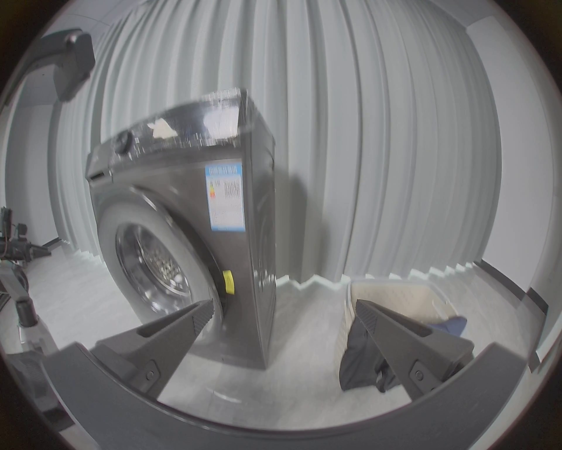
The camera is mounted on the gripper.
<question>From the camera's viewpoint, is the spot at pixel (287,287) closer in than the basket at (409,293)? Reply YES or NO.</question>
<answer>NO</answer>
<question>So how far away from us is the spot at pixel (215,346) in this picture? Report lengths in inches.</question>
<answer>Roughly 15.9 inches</answer>
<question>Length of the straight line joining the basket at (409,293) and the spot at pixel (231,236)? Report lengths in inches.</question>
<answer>Roughly 26.6 inches</answer>
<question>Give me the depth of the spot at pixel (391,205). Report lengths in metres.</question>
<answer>Roughly 0.804 metres</answer>
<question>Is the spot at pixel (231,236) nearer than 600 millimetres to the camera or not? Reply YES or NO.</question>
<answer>YES</answer>
